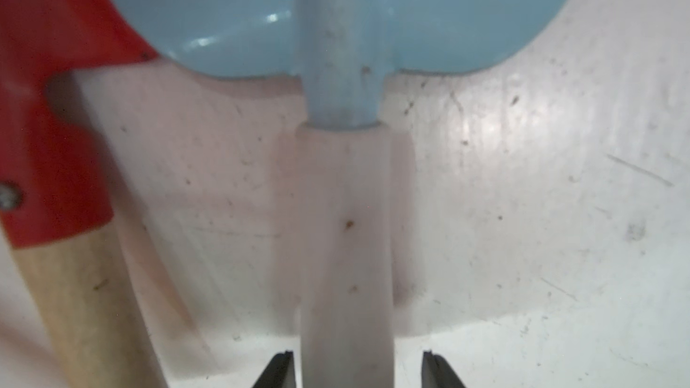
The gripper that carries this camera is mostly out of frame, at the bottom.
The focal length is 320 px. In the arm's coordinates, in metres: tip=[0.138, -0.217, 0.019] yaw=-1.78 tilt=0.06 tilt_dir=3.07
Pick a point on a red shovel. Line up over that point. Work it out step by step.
Red shovel: pixel (9, 17)
Spot straight below the gripper: (355, 373)
Error right in the picture ~ -0.058 m
Error up in the picture ~ 0.089 m
Picture right, in the arm's axes = (cos(yaw), sin(yaw)) = (cos(-1.78), sin(-1.78)) = (-0.208, -0.978)
Picture up, in the arm's axes = (-sin(yaw), cos(yaw)) = (0.978, -0.208)
Move = error right * picture right + error up * picture up = -0.058 * (-0.208, -0.978) + 0.089 * (0.978, -0.208) = (0.099, 0.038) m
New position = tip + move = (0.138, -0.217) + (0.099, 0.038) = (0.237, -0.179) m
Length of the move = sqrt(0.099**2 + 0.038**2) = 0.106 m
Lined up already (within 0.02 m)? 0.106 >= 0.02, so no
